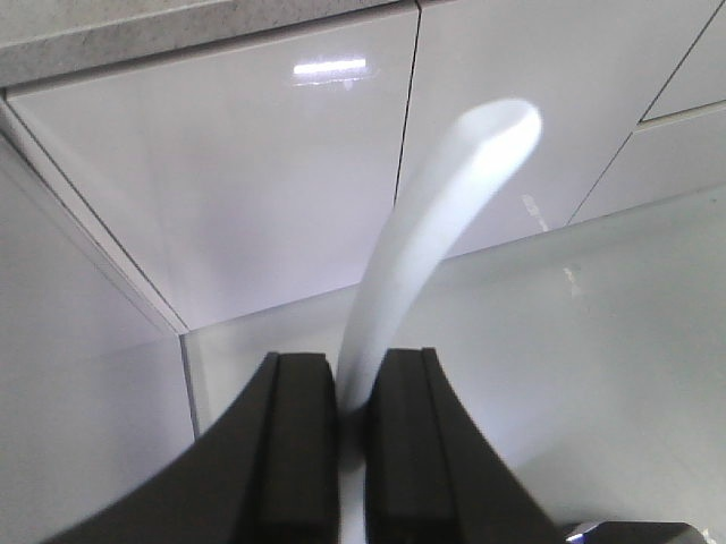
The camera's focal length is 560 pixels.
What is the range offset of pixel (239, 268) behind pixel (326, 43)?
Close to 36.7 cm.
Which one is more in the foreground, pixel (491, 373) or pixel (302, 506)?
Pixel (302, 506) is nearer the lens.
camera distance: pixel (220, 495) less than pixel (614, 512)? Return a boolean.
true
